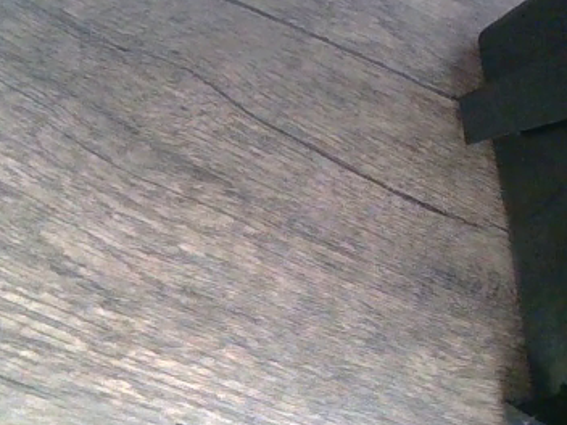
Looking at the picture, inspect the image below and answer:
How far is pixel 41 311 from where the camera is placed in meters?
0.169

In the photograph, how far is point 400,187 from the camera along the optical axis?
0.594 feet

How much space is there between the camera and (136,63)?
173 mm

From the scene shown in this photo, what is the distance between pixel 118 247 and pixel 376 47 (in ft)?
0.297

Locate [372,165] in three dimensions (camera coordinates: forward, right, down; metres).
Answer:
(0.180, 0.026, -0.014)

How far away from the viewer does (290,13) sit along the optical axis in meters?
0.178

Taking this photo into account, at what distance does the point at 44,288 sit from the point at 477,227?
0.121 metres

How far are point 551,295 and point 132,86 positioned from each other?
12.5 centimetres

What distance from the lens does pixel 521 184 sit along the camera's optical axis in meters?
0.169

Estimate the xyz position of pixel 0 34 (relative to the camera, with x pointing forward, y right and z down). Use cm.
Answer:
(16.9, -7.2, -4.5)

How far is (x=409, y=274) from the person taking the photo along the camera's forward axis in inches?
7.13

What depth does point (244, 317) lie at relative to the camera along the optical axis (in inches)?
6.90

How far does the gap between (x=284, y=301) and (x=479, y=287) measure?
0.059m

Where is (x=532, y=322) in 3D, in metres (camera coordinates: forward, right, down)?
(0.177, 0.073, 0.032)

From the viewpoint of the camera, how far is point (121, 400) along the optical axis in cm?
17.1

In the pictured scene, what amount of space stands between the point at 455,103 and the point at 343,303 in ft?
0.220

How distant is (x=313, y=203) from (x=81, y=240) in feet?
0.204

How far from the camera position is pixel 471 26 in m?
0.184
